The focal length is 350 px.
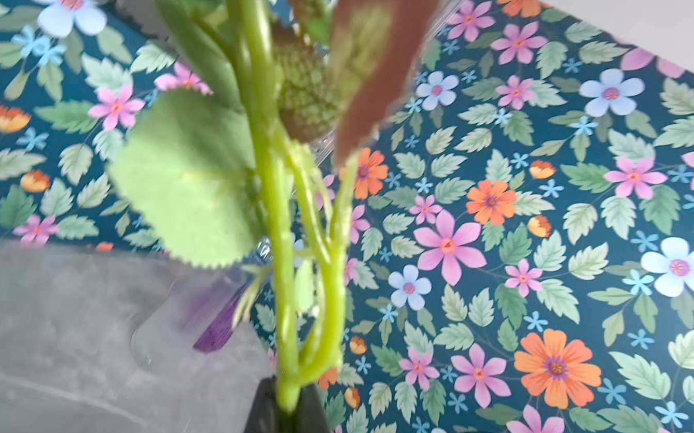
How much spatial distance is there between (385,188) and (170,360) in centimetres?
55.8

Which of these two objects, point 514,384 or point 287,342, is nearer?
point 287,342

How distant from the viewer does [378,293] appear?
2.667ft

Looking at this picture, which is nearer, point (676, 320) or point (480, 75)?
point (676, 320)

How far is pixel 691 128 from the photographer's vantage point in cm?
68.3

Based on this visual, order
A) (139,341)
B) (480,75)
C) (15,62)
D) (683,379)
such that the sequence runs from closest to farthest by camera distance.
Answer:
1. (15,62)
2. (139,341)
3. (683,379)
4. (480,75)

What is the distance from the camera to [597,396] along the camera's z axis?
67.2 centimetres

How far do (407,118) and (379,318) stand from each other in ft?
1.434

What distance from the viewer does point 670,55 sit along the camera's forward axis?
0.768 metres

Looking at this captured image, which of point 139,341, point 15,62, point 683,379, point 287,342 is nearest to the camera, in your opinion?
point 287,342

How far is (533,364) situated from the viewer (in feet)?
2.315

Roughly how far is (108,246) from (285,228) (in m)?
0.714

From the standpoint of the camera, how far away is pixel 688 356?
646mm

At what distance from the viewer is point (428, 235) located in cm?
79.6

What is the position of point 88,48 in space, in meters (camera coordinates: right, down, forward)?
(-0.335, -0.204, 0.394)

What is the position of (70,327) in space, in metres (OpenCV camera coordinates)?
(-0.400, 0.152, 0.453)

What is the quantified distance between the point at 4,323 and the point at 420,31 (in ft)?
1.875

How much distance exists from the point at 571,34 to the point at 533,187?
0.301m

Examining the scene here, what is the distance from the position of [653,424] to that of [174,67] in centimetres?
91.4

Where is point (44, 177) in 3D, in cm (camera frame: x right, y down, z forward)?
(-45.8, -5.5, 45.7)

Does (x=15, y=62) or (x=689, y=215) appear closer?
(x=15, y=62)

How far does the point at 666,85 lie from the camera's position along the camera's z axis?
70.3cm

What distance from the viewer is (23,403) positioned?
0.350 metres
